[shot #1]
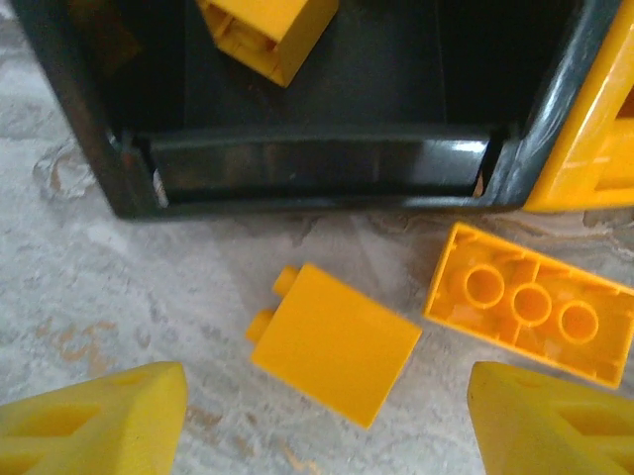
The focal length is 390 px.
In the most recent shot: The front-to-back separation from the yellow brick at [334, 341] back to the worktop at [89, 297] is 1 inch.
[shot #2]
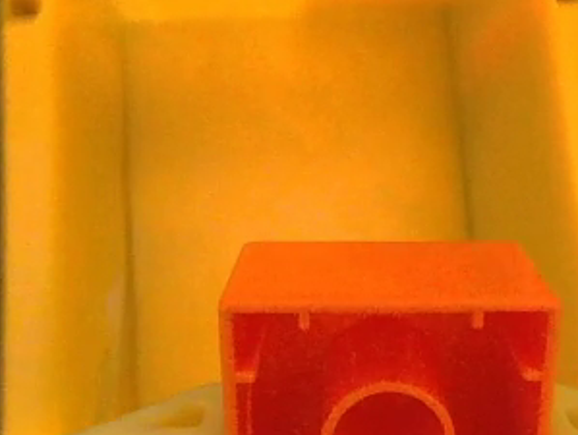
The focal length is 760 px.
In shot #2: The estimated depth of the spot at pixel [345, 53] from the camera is 9 inches.
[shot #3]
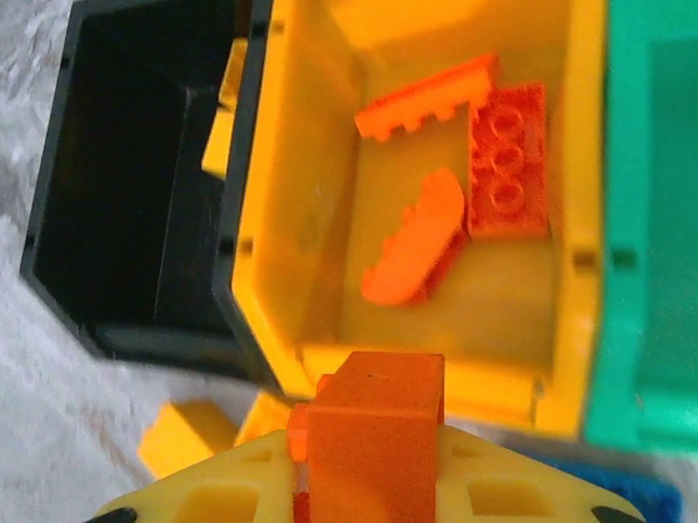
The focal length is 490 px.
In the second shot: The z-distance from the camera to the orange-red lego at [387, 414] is 3 inches.
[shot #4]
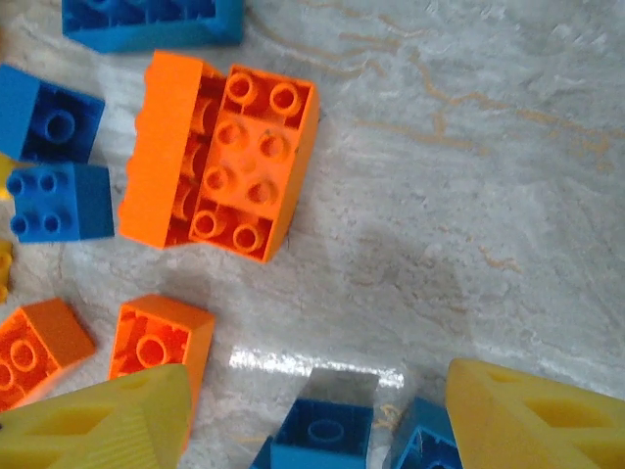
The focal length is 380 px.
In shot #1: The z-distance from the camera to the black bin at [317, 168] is 4 inches.
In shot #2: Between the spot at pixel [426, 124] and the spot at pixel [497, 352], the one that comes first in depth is the spot at pixel [497, 352].
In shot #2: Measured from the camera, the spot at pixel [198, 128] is 9 inches away.
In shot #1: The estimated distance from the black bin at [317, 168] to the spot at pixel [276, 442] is 4 inches.
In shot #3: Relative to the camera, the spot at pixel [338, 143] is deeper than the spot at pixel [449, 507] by 7 inches.
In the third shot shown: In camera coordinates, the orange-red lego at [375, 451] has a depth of 3 inches.
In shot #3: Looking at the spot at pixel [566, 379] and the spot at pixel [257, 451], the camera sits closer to the spot at pixel [257, 451].
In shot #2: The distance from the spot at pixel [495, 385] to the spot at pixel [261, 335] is 1 inch.
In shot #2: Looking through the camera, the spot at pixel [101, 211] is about 7 inches away.
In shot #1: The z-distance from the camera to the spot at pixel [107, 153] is 4 inches.
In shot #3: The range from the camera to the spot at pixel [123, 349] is 10 inches.
